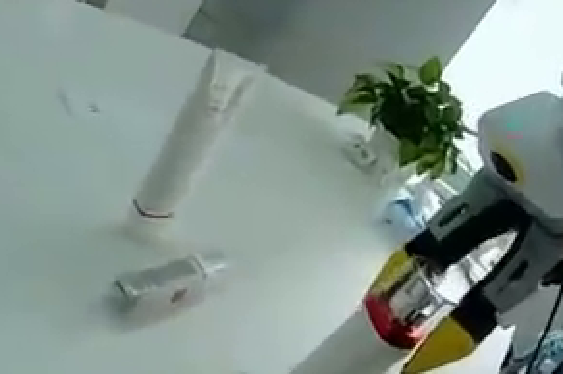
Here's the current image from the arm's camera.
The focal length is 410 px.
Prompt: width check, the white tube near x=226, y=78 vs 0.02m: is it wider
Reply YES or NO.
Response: YES.

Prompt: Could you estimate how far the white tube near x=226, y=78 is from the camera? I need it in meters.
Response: 0.293m.

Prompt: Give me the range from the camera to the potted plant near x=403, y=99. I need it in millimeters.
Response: 999mm.

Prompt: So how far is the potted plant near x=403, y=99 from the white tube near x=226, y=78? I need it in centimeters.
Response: 85.1cm.

